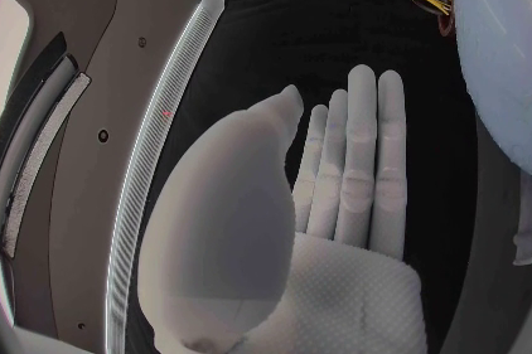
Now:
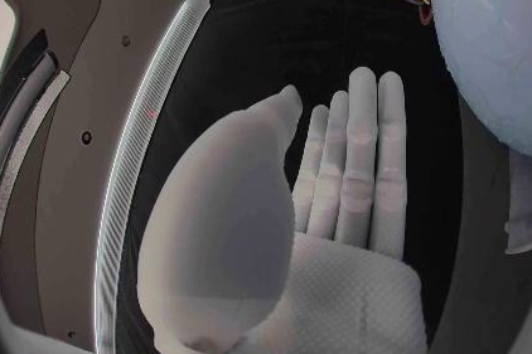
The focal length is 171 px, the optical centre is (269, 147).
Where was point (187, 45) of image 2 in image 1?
[202, 47]
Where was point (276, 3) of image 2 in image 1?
[291, 5]
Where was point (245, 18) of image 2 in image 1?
[260, 20]
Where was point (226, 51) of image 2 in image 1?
[241, 52]
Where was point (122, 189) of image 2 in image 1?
[137, 188]
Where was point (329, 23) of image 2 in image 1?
[344, 26]
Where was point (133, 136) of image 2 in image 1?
[148, 135]
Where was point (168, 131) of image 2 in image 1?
[184, 131]
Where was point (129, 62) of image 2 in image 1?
[145, 63]
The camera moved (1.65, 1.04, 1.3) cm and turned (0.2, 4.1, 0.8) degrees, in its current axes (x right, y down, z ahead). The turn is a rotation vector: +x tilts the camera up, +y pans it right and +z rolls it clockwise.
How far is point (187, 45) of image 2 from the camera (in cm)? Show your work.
Same point in image 1: (202, 47)
Lens distortion: too large to triangulate
Depth by eye ~ 128.0 cm
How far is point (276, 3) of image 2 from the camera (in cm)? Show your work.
Same point in image 1: (291, 5)
Lens distortion: too large to triangulate
Depth by eye ~ 98.2 cm
